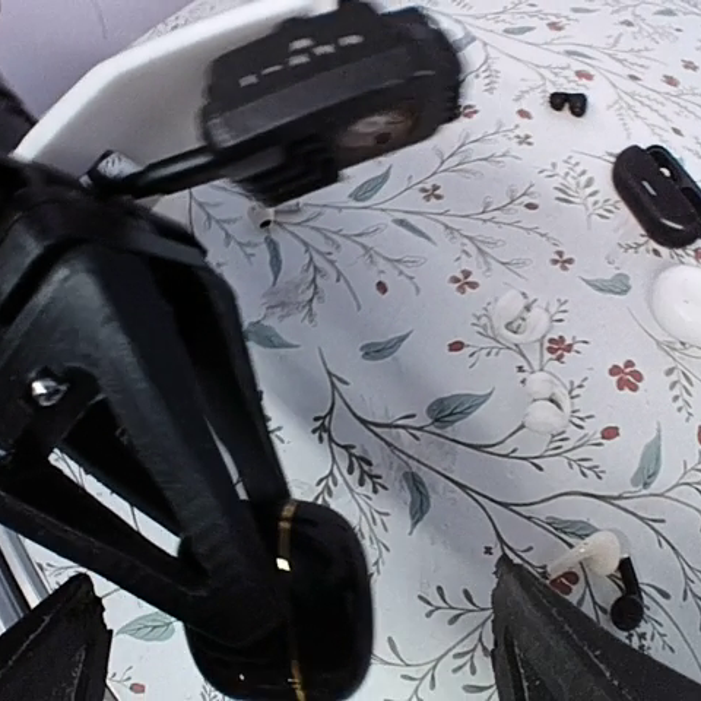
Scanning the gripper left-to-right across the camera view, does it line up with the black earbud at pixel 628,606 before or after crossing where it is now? after
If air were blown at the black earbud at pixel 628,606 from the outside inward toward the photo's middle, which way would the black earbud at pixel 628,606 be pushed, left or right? left
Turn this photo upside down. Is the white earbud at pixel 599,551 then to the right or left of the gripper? left
